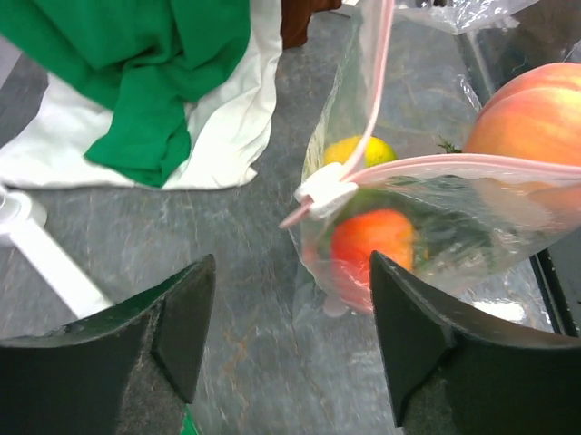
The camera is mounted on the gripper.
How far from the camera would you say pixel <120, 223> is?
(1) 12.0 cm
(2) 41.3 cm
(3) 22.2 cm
(2)
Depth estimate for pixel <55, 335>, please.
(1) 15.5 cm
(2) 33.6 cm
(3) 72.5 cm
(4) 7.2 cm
(4)
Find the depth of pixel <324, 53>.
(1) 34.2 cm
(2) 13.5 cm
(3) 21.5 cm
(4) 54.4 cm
(4)
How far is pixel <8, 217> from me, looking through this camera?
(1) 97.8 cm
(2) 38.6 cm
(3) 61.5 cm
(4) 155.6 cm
(2)
